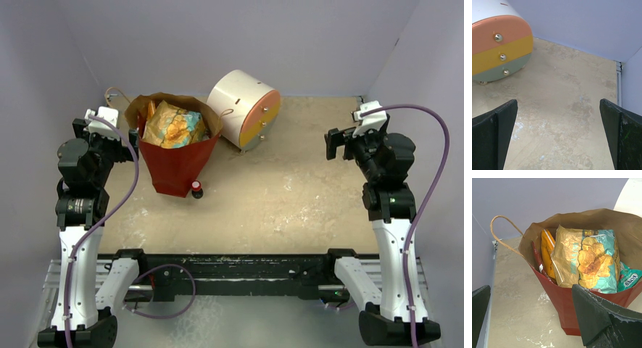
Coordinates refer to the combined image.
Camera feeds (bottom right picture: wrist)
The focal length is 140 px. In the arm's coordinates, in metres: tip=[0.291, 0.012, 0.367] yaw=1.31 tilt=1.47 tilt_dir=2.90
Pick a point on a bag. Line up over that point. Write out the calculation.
Bag: at (564, 307)
Where the gripper would land: (559, 337)
Offset right in the picture: about 0.031 m
Offset up in the picture: about 0.030 m
Picture right, in the arm's axes = (cos(yaw), sin(yaw)) = (cos(1.31), sin(1.31)) = (0.258, 0.966)
Picture up, in the arm's axes = (-sin(yaw), cos(yaw)) = (-0.966, 0.258)
Move = offset right * picture right + offset up * picture up = 0.031 * (0.258, 0.966) + 0.030 * (-0.966, 0.258) = (-0.021, 0.038) m
Target = tip + move = (0.291, 0.012) + (-0.021, 0.038) = (0.270, 0.050) m
Length of the move = sqrt((-0.021)^2 + 0.038^2) = 0.043 m
Lined up before moving (within 0.02 m)? 0.043 >= 0.02, so no
